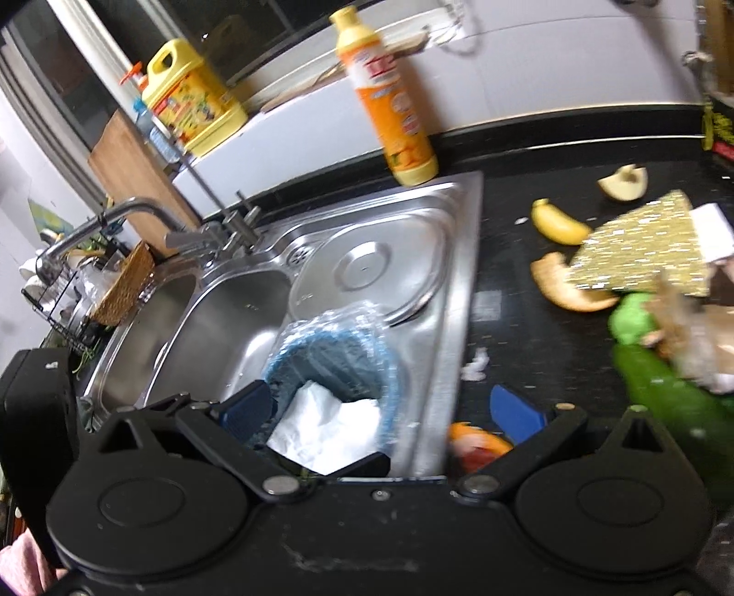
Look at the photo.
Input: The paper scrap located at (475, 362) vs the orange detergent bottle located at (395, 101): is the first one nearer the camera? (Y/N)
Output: Y
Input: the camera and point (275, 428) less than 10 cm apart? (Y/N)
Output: N
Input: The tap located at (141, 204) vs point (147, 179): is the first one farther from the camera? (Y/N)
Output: N
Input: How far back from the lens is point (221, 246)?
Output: 0.52 m
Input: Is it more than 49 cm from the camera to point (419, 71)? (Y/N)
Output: N
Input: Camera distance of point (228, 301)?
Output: 0.59 m
